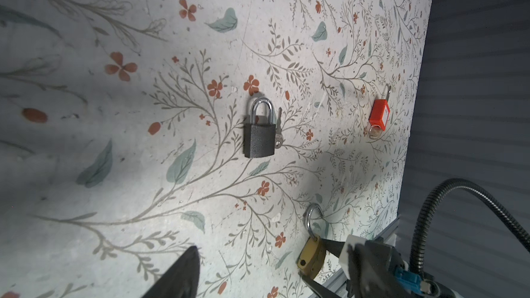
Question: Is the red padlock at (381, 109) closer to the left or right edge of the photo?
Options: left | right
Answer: right

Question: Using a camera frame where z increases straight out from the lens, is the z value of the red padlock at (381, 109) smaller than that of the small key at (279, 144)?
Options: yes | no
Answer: no

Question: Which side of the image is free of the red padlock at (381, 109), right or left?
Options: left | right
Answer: left

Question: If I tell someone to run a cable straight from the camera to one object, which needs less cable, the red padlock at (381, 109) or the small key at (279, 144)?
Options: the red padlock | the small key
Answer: the small key

